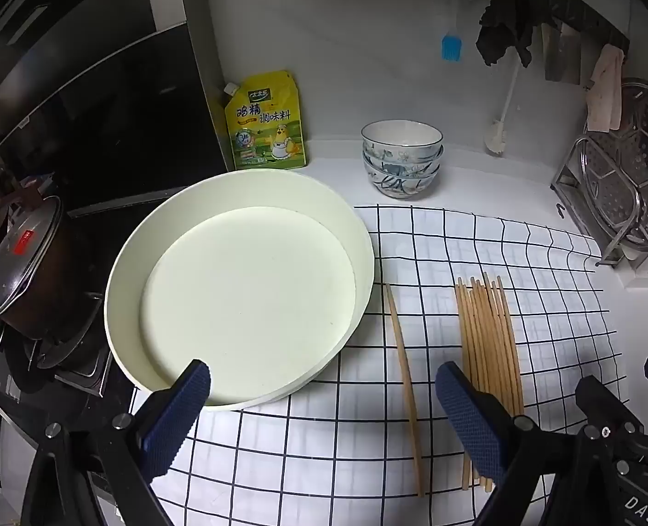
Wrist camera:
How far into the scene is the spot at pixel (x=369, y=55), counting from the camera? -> About 34.8 cm.
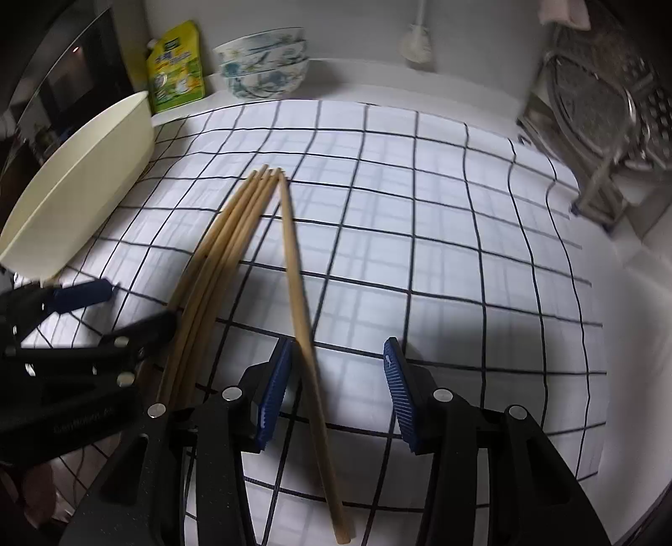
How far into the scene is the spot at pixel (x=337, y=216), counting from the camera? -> About 16.9 cm.
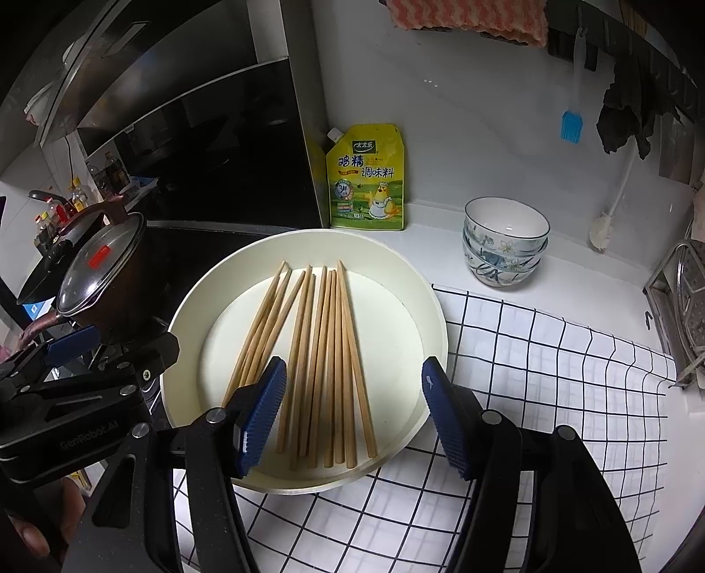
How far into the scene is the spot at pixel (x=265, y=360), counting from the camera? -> About 28.4 cm.
